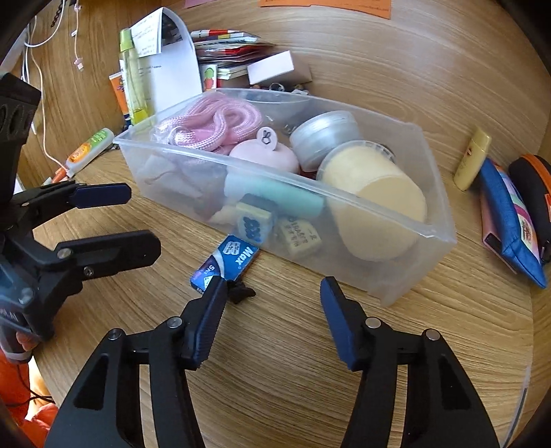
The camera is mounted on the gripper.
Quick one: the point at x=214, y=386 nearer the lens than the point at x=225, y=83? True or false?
True.
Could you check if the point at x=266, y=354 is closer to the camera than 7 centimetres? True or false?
False.
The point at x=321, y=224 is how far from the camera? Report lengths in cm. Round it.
11
